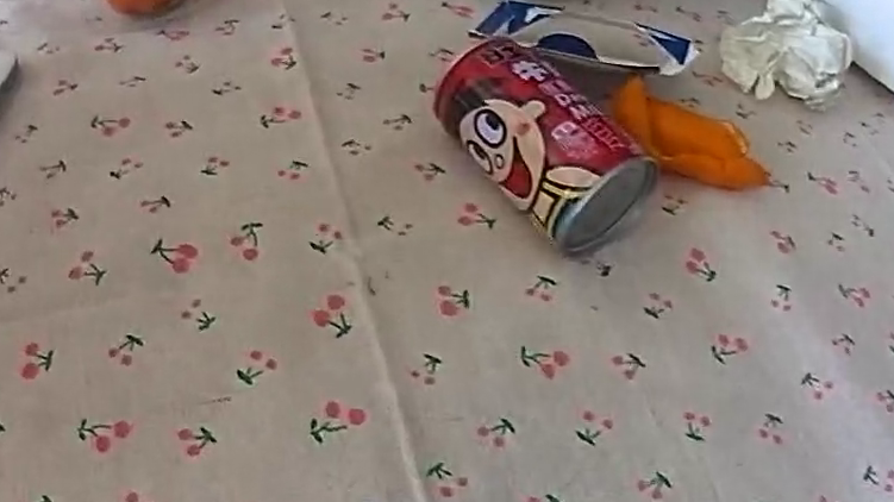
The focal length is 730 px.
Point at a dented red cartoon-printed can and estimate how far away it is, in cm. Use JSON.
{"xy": [562, 159], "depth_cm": 25.8}
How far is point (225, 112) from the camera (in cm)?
30.2
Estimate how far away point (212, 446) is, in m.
0.223
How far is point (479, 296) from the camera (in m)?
0.271
